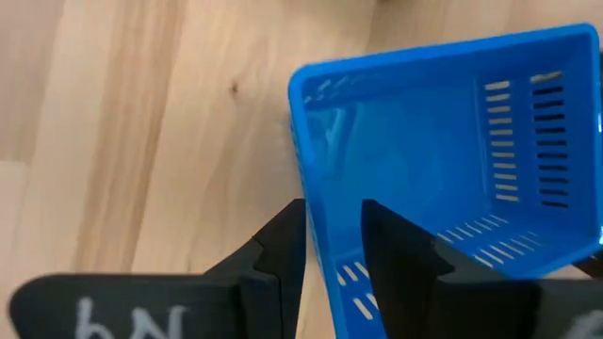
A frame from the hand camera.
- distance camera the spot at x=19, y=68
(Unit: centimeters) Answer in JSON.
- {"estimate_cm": 12.1}
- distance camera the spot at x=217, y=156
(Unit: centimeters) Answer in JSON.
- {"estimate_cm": 15.0}
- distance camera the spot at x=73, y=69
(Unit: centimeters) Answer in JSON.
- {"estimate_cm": 12.8}
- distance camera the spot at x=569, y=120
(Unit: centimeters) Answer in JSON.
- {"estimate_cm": 15.7}
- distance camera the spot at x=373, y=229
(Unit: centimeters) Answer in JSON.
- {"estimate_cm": 8.8}
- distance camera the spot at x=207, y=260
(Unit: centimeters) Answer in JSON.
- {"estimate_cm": 15.0}
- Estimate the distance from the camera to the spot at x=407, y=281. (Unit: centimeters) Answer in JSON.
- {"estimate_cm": 6.7}
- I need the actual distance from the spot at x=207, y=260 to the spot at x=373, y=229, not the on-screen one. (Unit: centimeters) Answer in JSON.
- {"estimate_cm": 9.5}
